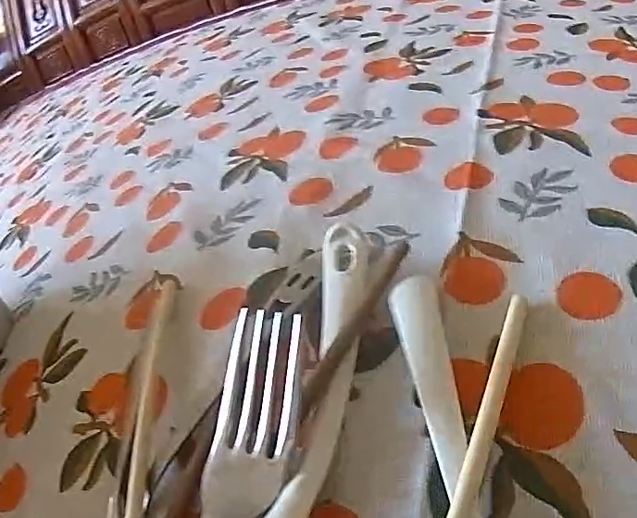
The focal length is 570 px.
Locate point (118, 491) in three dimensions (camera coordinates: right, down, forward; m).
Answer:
(-0.069, 0.071, 0.171)

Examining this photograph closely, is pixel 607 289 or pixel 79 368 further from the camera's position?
pixel 79 368

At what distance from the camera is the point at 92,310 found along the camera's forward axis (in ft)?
0.84

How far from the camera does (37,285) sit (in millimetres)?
304

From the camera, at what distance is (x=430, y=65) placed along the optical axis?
337 mm

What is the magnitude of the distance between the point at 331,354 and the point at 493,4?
0.36 m

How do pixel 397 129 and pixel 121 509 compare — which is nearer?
pixel 121 509

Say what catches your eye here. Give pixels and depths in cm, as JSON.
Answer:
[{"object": "white spoon", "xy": [438, 387], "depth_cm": 15.0}]

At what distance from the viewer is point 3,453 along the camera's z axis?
21.0cm

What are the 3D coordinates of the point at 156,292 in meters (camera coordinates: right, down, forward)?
(-0.072, 0.011, 0.246)

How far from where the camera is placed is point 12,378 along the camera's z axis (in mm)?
247

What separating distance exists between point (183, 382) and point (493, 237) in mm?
121

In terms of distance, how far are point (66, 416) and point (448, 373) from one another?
153 millimetres

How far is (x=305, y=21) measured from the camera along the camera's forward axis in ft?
1.67

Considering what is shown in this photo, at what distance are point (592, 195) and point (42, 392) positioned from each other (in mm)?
241

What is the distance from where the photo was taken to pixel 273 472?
0.470 ft

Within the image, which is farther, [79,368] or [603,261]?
[79,368]

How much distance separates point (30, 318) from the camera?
281 mm
